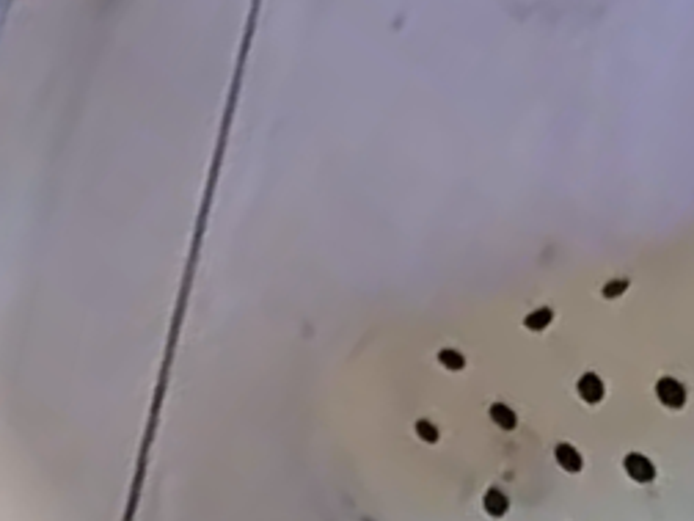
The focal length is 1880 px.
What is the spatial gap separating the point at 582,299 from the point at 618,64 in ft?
0.370

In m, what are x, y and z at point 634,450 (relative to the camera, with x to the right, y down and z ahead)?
(0.076, 0.050, 0.506)

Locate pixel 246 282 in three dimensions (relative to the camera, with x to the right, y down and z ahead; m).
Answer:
(-0.031, 0.007, 0.582)

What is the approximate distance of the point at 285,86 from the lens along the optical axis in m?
0.607

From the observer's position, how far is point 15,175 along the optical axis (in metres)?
0.584

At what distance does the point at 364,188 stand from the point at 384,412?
107mm

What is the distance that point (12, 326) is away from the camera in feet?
1.865

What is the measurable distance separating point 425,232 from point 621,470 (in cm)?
11.2

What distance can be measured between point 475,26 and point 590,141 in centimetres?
5.6

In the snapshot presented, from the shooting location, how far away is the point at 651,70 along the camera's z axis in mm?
601

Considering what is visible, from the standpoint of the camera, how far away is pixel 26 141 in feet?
1.934

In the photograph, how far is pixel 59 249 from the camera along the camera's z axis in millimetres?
580

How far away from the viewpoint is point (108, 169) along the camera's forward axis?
0.591 metres

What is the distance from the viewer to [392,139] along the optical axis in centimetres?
60.1

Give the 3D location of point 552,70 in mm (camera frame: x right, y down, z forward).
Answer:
(65, -61, 607)

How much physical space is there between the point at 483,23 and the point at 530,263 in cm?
8.7

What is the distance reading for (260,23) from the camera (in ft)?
2.015

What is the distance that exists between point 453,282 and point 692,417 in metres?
0.102
